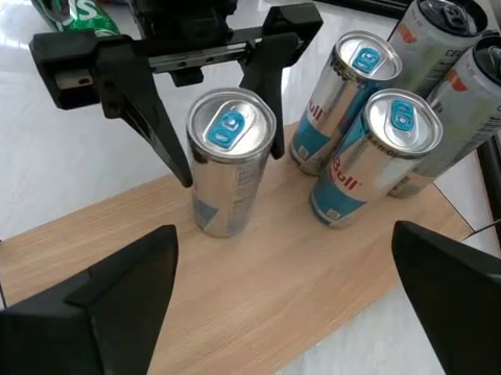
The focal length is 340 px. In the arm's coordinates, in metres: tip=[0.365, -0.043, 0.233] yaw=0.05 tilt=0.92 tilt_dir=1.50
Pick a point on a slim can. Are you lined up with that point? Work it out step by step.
Slim can: at (231, 125)
Where the gripper would land if it went straight down: (230, 335)
Offset right in the image ≈ -0.015 m
Offset up in the image ≈ 0.096 m
Image right, in the arm's axes = (cos(yaw), sin(yaw)) = (cos(0.05), sin(0.05)) = (0.999, 0.050)
Image up, in the arm's axes = (-sin(yaw), cos(yaw)) = (-0.050, 0.999)
Move = offset right · image right + offset up · image up = -0.015 · (0.999, 0.050) + 0.096 · (-0.050, 0.999) = (-0.020, 0.095) m
Target = tip + move = (0.365, -0.043) + (-0.020, 0.095) = (0.345, 0.052) m
Distance to move = √((-0.020)² + 0.095²) = 0.097 m
Lined up (within 0.02 m)? 0.097 ≥ 0.02, so no
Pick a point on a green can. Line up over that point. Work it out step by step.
Green can: at (69, 15)
Where the gripper would land if it went straight down: (230, 335)
Offset right in the image ≈ -0.196 m
Offset up in the image ≈ 0.324 m
Image right, in the arm's axes = (cos(yaw), sin(yaw)) = (cos(0.05), sin(0.05)) = (0.999, 0.050)
Image up, in the arm's axes = (-sin(yaw), cos(yaw)) = (-0.050, 0.999)
Move = offset right · image right + offset up · image up = -0.196 · (0.999, 0.050) + 0.324 · (-0.050, 0.999) = (-0.212, 0.314) m
Target = tip + move = (0.365, -0.043) + (-0.212, 0.314) = (0.153, 0.271) m
Distance to move = √((-0.212)² + 0.314²) = 0.379 m
Already lined up (within 0.02 m)? 0.379 ≥ 0.02, so no
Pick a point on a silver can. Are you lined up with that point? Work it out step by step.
Silver can: at (439, 27)
Where the gripper would land if it went straight down: (230, 335)
Offset right in the image ≈ 0.131 m
Offset up in the image ≈ 0.187 m
Image right, in the arm's axes = (cos(yaw), sin(yaw)) = (cos(0.05), sin(0.05)) = (0.999, 0.050)
Image up, in the arm's axes = (-sin(yaw), cos(yaw)) = (-0.050, 0.999)
Move = offset right · image right + offset up · image up = 0.131 · (0.999, 0.050) + 0.187 · (-0.050, 0.999) = (0.122, 0.193) m
Target = tip + move = (0.365, -0.043) + (0.122, 0.193) = (0.487, 0.150) m
Distance to move = √(0.122² + 0.193²) = 0.228 m
Lined up (within 0.02 m)? 0.228 ≥ 0.02, so no
